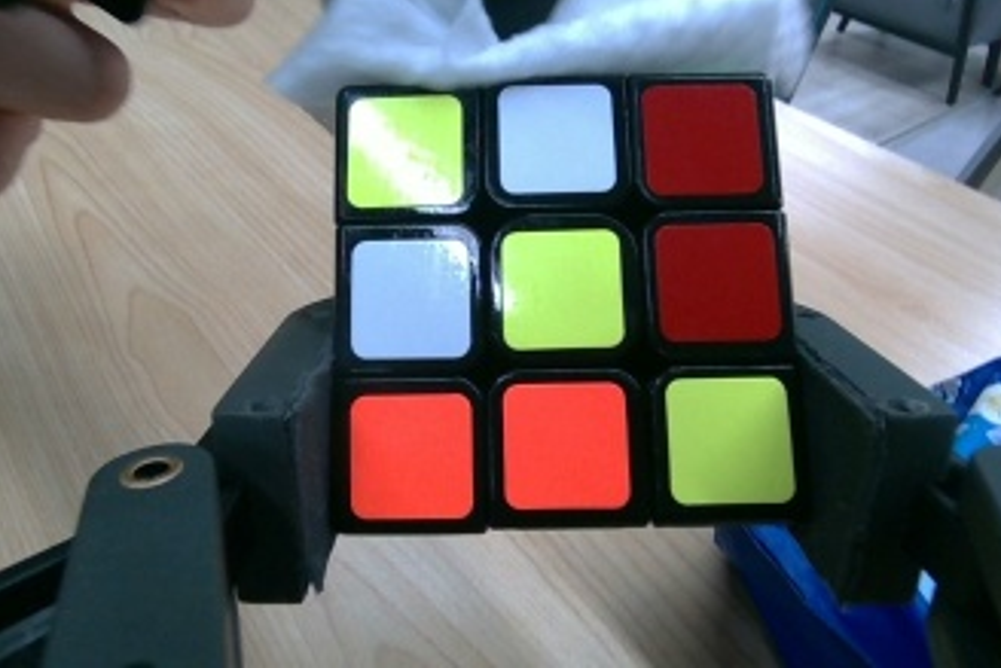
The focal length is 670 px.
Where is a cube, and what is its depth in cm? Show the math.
Location: (560, 303)
Edge pixels: (337, 310), (791, 295)
Size in the image = sqrt((791 - 337)**2 + (310 - 295)**2) = 454 px
Actual size ~ 5.7 cm
Depth = focal length * actual size / size in the image = 670 * 5.7 / 454 = 8.4 cm
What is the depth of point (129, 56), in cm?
39.6
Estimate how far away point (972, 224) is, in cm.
39.5
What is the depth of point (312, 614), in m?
0.164
